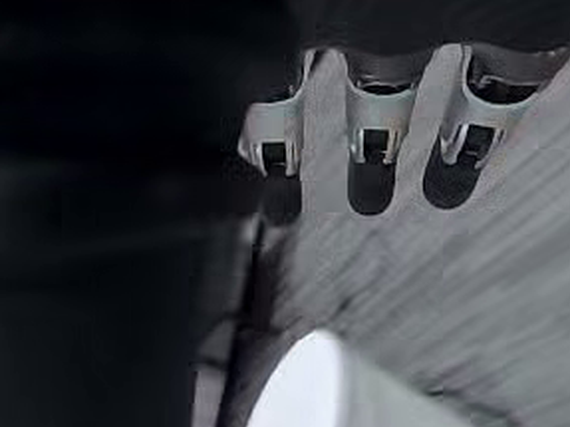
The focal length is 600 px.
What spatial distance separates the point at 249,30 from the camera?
6.5 cm

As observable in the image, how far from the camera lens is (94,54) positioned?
2.01 inches

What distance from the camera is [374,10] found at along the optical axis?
0.292 ft

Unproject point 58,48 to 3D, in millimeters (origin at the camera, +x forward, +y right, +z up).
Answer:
(49, -17, 12)

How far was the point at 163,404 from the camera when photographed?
0.205ft

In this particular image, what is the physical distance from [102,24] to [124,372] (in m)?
0.031

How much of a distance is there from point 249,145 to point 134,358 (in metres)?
0.102

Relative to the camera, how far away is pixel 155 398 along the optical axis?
6.1cm

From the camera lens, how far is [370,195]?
15.3 centimetres

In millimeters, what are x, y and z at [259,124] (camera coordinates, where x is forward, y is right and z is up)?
(147, -6, 20)

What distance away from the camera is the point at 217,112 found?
64 millimetres

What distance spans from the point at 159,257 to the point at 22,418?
2.0 centimetres

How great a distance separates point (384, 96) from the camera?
6.22 inches

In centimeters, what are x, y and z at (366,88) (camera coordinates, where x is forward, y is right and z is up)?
(15.7, 2.0, 3.0)

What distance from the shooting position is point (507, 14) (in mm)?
96

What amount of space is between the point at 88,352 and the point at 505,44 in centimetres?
8.3

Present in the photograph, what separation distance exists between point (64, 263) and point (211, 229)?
0.017m
